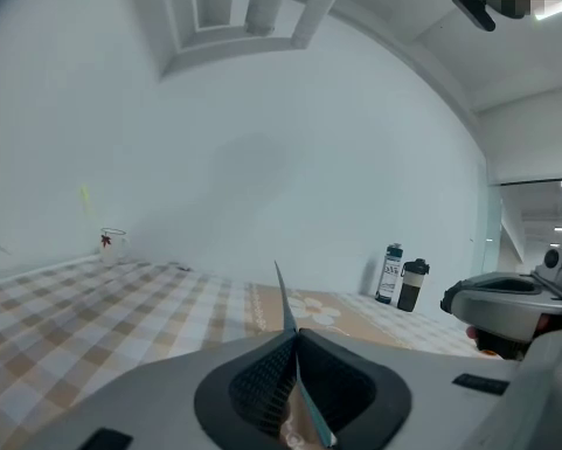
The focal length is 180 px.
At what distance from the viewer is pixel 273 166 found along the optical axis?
2.113 feet

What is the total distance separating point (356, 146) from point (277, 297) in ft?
2.367

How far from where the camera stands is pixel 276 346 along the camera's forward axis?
0.077 m

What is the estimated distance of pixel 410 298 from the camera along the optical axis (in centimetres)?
54.3

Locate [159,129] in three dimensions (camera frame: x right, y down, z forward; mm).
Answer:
(-451, -353, 551)

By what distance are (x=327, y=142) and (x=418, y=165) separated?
633mm

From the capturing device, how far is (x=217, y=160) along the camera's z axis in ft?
1.966

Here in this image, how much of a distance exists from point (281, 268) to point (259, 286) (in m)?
0.108

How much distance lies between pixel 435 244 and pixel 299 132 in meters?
1.057

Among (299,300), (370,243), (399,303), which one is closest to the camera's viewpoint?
(299,300)

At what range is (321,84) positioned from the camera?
69.8 cm

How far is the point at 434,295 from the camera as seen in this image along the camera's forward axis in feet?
2.882

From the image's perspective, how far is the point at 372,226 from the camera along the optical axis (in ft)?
2.444

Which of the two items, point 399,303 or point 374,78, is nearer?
point 399,303

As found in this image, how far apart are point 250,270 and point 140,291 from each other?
14.03 inches

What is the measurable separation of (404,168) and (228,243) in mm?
956

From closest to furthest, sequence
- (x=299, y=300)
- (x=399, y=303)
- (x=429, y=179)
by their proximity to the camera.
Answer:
(x=299, y=300) → (x=399, y=303) → (x=429, y=179)

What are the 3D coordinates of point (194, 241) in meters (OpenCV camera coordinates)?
(-0.297, 0.053, 0.579)

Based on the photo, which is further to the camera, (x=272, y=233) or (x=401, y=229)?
(x=401, y=229)

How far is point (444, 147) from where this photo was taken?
93.5 cm

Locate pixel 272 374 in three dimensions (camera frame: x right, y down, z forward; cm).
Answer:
(-0.6, 7.2, 6.9)

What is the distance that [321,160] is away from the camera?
0.688 metres

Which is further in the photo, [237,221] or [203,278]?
[237,221]
